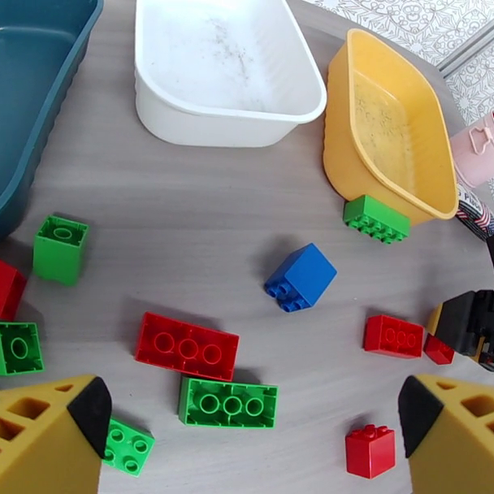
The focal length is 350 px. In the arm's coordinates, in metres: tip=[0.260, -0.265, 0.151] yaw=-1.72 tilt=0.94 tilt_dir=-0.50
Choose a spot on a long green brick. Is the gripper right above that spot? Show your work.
Long green brick: pixel (209, 404)
Spot straight below the gripper: (151, 384)
Error right in the picture ≈ 0.035 m
Error up in the picture ≈ -0.012 m
Picture right, in the arm's axes = (cos(yaw), sin(yaw)) = (cos(-1.72), sin(-1.72)) = (-0.149, -0.989)
Picture up, in the arm's axes = (-sin(yaw), cos(yaw)) = (0.989, -0.149)
Move = error right × picture right + error up × picture up = 0.035 × (-0.149, -0.989) + (-0.012) × (0.989, -0.149) = (-0.017, -0.033) m
New position = tip + move = (0.260, -0.265) + (-0.017, -0.033) = (0.243, -0.298) m
Distance to move = √((-0.017)² + (-0.033)²) = 0.037 m
Lined up (within 0.02 m)? 0.037 ≥ 0.02, so no
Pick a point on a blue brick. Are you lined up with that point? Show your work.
Blue brick: pixel (299, 282)
Spot straight below the gripper: (151, 384)
Error right in the picture ≈ 0.096 m
Error up in the picture ≈ 0.075 m
Picture right, in the arm's axes = (cos(yaw), sin(yaw)) = (cos(-1.72), sin(-1.72)) = (-0.149, -0.989)
Picture up, in the arm's axes = (-sin(yaw), cos(yaw)) = (0.989, -0.149)
Move = error right × picture right + error up × picture up = 0.096 × (-0.149, -0.989) + 0.075 × (0.989, -0.149) = (0.060, -0.106) m
New position = tip + move = (0.260, -0.265) + (0.060, -0.106) = (0.320, -0.371) m
Distance to move = √(0.060² + (-0.106)²) = 0.122 m
Lined up (within 0.02 m)? 0.122 ≥ 0.02, so no
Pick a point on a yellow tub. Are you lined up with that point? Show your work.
Yellow tub: pixel (385, 141)
Spot straight below the gripper: (151, 384)
Error right in the picture ≈ 0.252 m
Error up in the picture ≈ 0.273 m
Picture right, in the arm's axes = (cos(yaw), sin(yaw)) = (cos(-1.72), sin(-1.72)) = (-0.149, -0.989)
Picture up, in the arm's axes = (-sin(yaw), cos(yaw)) = (0.989, -0.149)
Move = error right × picture right + error up × picture up = 0.252 × (-0.149, -0.989) + 0.273 × (0.989, -0.149) = (0.232, -0.290) m
New position = tip + move = (0.260, -0.265) + (0.232, -0.290) = (0.492, -0.555) m
Distance to move = √(0.232² + (-0.290)²) = 0.371 m
Lined up (within 0.02 m)? 0.371 ≥ 0.02, so no
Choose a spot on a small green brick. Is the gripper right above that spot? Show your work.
Small green brick: pixel (60, 239)
Spot straight below the gripper: (151, 384)
Error right in the picture ≈ -0.071 m
Error up in the picture ≈ 0.083 m
Picture right, in the arm's axes = (cos(yaw), sin(yaw)) = (cos(-1.72), sin(-1.72)) = (-0.149, -0.989)
Picture up, in the arm's axes = (-sin(yaw), cos(yaw)) = (0.989, -0.149)
Move = error right × picture right + error up × picture up = -0.071 × (-0.149, -0.989) + 0.083 × (0.989, -0.149) = (0.093, 0.058) m
New position = tip + move = (0.260, -0.265) + (0.093, 0.058) = (0.353, -0.207) m
Distance to move = √(0.093² + 0.058²) = 0.110 m
Lined up (within 0.02 m)? 0.110 ≥ 0.02, so no
